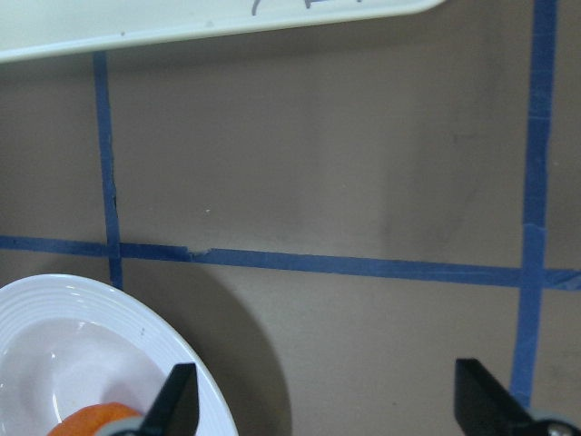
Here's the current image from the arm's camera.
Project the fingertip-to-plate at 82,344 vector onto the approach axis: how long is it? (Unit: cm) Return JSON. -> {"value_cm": 12}
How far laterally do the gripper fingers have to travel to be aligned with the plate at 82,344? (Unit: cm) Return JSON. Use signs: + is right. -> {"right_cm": -15}
